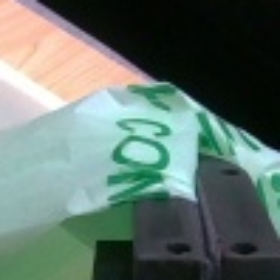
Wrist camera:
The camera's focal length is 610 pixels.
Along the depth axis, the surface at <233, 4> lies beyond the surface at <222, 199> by 46.0 inches.
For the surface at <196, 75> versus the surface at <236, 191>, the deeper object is the surface at <196, 75>.
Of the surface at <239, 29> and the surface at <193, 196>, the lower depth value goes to the surface at <193, 196>.
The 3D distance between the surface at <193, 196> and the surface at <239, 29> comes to 47.9 inches.
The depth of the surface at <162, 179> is 3.9 inches.
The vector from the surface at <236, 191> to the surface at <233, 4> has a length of 47.7 inches.
